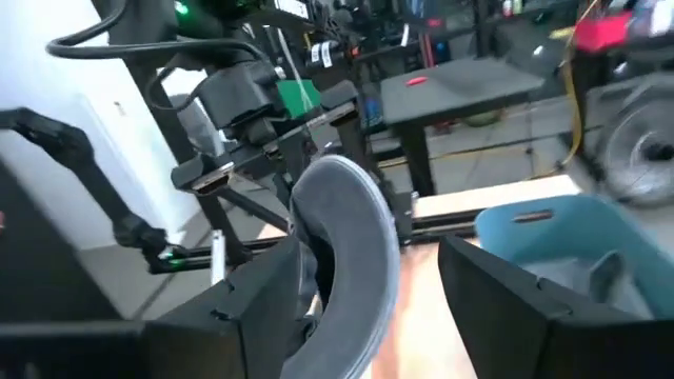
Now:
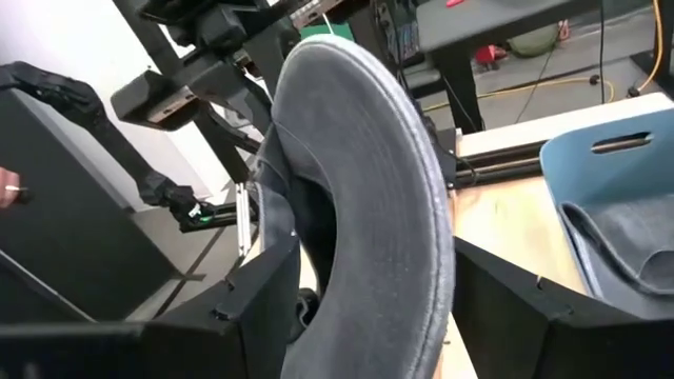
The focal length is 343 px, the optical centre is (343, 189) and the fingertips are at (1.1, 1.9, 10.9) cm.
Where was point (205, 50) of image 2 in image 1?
[246, 144]
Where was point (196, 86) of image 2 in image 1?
[238, 169]
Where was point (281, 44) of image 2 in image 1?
[302, 145]
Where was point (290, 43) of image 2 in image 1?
[307, 143]
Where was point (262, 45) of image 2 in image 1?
[290, 145]
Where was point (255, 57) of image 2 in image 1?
[284, 151]
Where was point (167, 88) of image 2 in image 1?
[210, 167]
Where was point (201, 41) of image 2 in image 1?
[245, 139]
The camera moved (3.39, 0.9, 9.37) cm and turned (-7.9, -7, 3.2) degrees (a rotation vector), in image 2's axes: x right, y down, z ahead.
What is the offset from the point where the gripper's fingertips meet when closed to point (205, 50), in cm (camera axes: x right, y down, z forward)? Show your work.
Match in image 1: (246, 144)
Lens distortion: small
Corrected for the turn = (246, 144) rotated by (7.9, 7, -3.2) degrees = (284, 101)
Disparity in x = 284 - 205 = 79 px
Pixels from centre = 284 - 343 = -59 px
Depth = (focal length * move right - pixels from centre * move ahead) / disparity = (343 * 3.39 - (-59) * 9.37) / 79 = (1162.77 - (-552.83)) / 79 = 1715.6 / 79 = 21.7 cm
Right of the camera: about -8.8 cm
Down from the camera: about -8.9 cm
Offset = (right, down, depth) - fingertips = (-8.8, -8.9, 21.7) - (1.1, 1.9, 10.9) = (-9.9, -10.8, 10.8) cm
Would closing now pinch that exact spot? no
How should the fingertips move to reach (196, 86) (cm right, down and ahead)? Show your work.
Match in image 1: (238, 169)
Lens distortion: small
Corrected for the turn = (238, 169) rotated by (7.9, 7, -3.2) degrees = (279, 127)
Disparity in x = 279 - 196 = 83 px
Pixels from centre = 279 - 343 = -64 px
Depth = (focal length * move right - pixels from centre * move ahead) / disparity = (343 * 3.39 - (-64) * 9.37) / 83 = (1162.77 - (-599.68)) / 83 = 1762.45 / 83 = 21.2 cm
Right of the camera = (x - centre x) * depth / focal length = (196 - 343) * 21.2 / 343 = -9.1 cm
Down from the camera = (y - centre y) * depth / focal length = (86 - 189) * 21.2 / 343 = -6.4 cm
Offset = (right, down, depth) - fingertips = (-9.1, -6.4, 21.2) - (1.1, 1.9, 10.9) = (-10.2, -8.3, 10.3) cm
Would closing now pinch that exact spot? no
